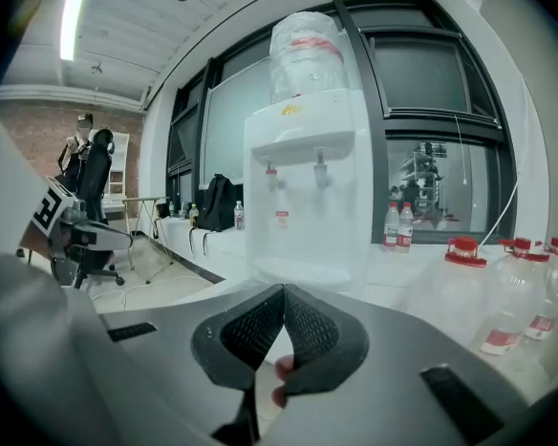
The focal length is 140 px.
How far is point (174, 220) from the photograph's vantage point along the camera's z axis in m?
1.544

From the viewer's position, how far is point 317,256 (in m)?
0.321

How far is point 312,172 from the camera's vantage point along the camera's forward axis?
308mm

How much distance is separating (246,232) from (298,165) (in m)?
0.217

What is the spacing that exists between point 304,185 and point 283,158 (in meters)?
0.087

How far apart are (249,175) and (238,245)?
56.7 centimetres

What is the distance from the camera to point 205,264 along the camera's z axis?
103.4cm

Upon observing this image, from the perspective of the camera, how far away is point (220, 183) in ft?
3.714

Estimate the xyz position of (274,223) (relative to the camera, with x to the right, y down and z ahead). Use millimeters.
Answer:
(-11, 3, 370)

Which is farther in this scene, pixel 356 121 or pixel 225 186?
pixel 225 186

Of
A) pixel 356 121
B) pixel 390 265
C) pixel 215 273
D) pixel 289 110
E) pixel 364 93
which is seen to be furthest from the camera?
pixel 215 273

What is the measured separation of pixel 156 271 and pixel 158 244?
744 mm

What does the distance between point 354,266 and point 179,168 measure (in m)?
2.226

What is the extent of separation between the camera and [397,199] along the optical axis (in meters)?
0.688

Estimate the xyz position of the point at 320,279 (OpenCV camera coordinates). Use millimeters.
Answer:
(84, 116, 281)

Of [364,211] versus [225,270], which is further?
[225,270]

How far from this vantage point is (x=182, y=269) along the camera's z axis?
1.209 meters

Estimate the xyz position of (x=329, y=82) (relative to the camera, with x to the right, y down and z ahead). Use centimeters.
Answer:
(13.2, -37.3, 27.5)

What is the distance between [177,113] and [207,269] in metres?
2.586

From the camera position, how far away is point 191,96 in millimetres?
1655

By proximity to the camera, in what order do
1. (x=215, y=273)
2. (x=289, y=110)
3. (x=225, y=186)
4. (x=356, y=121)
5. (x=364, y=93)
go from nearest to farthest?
(x=356, y=121), (x=289, y=110), (x=364, y=93), (x=215, y=273), (x=225, y=186)

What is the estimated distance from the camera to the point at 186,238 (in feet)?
3.749

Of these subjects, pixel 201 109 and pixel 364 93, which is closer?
pixel 364 93
